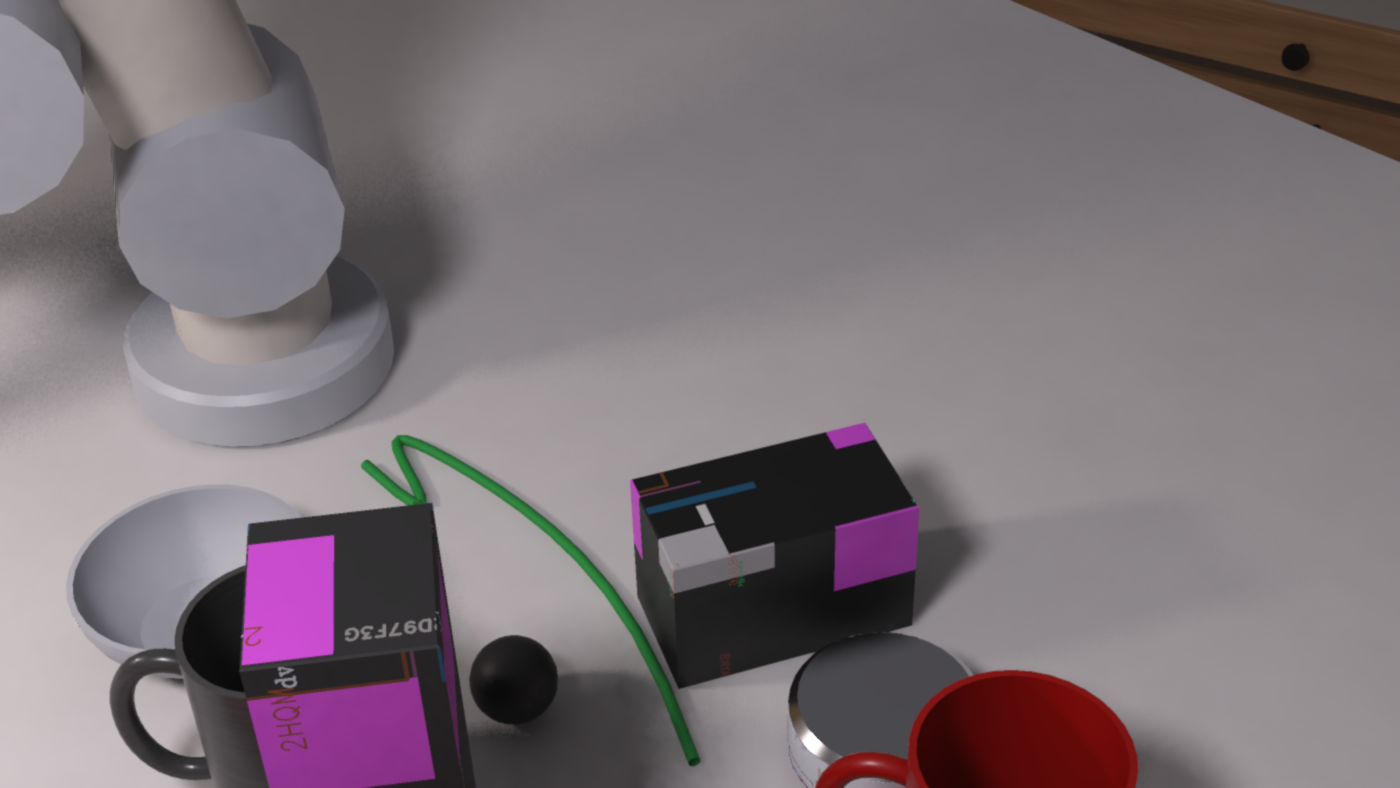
what is distance of the ball at (513, 679) to the camera
A rough figure will do.
=> 33 in or so.
i need the depth for the spot at (791, 276)
A rough figure will do.
=> Its depth is about 45 in.
From the ball at (513, 679), how far is the box at (773, 552)? A rough figure will do.
=> They're about 5 in apart.
